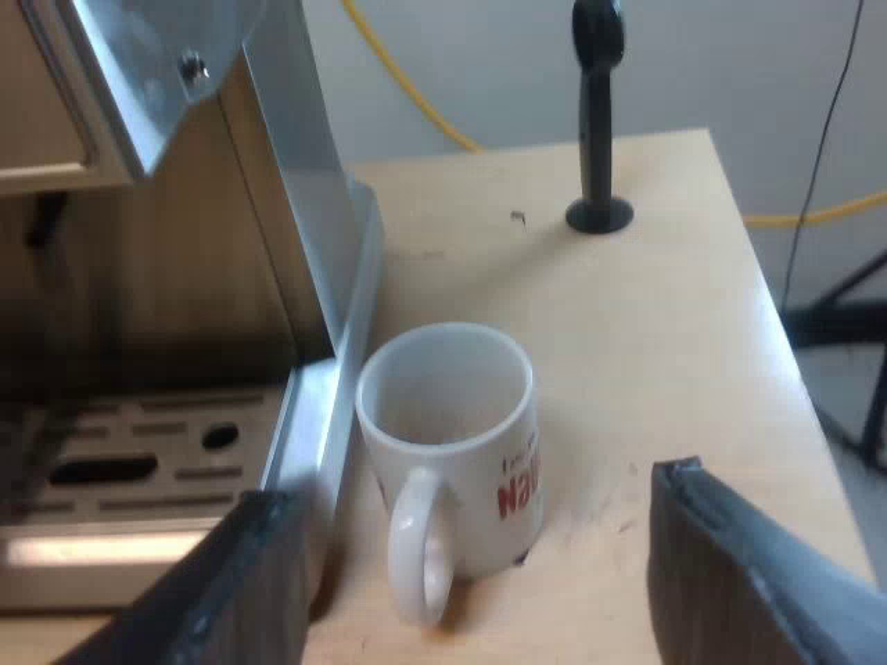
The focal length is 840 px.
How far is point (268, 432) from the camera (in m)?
0.421
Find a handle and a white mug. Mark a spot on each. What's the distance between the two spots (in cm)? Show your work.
Handle: pixel (423, 532), depth ≈ 34.0 cm
White mug: pixel (445, 401), depth ≈ 42.8 cm
Gap in the image plane ≈ 4.8 cm
Depth gap = 42.8 - 34.0 = 8.8 cm
Straight-line distance = √(gap in the image plane² + depth gap²) = √(4.8² + 8.8²) = 10.0 cm
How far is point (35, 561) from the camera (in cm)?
39.2
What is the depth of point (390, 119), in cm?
112.5
